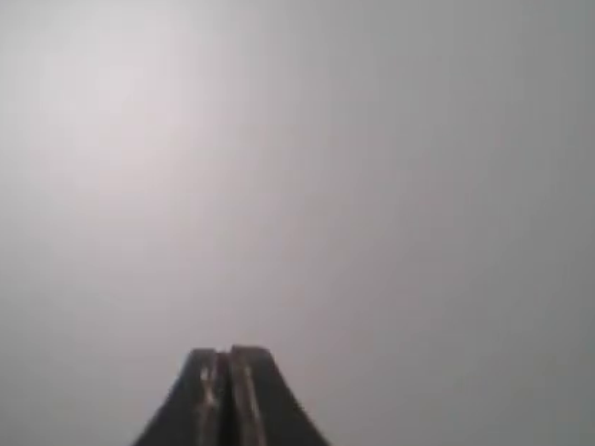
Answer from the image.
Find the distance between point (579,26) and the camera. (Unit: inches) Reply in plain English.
It's about 28 inches away.
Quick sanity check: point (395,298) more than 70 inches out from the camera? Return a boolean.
false
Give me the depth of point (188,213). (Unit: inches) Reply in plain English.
Roughly 36 inches from the viewpoint.
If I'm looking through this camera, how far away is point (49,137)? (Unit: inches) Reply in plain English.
Its depth is about 40 inches.
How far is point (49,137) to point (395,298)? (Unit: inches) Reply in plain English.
approx 23 inches
